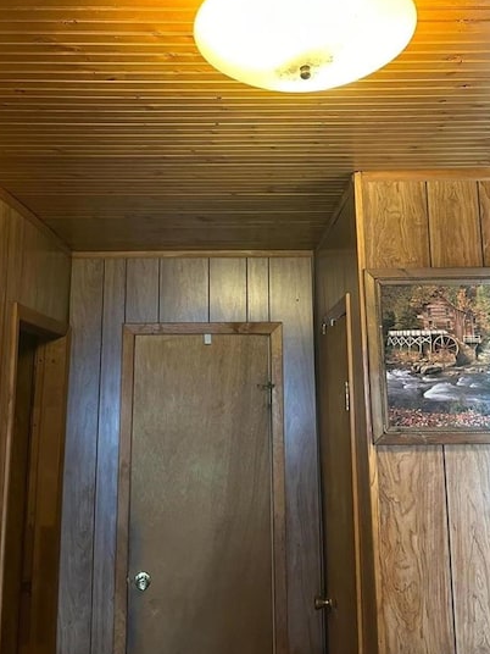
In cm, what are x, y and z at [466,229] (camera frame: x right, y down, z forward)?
(70, -31, 214)

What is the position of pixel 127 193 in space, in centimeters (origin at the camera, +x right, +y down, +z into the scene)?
(-42, -47, 237)

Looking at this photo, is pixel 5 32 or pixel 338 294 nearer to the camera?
pixel 5 32

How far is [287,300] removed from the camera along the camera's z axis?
330 cm

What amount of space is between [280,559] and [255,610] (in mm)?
242

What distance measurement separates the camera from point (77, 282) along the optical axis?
331 centimetres

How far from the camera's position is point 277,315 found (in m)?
3.29

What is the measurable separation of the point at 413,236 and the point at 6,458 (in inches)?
61.6

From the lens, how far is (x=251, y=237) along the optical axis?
3.01m

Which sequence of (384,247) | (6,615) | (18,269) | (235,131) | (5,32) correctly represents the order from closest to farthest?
(5,32) < (235,131) < (384,247) < (18,269) < (6,615)

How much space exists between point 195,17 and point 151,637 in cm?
273

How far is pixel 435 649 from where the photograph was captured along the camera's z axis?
2.04 meters

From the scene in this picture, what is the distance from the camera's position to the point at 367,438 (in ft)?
6.85

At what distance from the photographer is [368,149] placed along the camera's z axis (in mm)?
1967

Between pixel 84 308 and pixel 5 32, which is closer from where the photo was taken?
pixel 5 32

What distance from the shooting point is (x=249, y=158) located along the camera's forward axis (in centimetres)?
203

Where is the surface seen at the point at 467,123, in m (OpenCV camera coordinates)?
(0.60, -0.55, 1.79)

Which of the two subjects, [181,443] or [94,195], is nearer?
[94,195]

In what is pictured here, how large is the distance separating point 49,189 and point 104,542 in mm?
1668

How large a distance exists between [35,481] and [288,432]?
1.16 metres

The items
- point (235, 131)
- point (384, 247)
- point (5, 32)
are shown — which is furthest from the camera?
point (384, 247)

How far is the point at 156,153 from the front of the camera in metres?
1.97

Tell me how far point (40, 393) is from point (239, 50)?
2371 millimetres
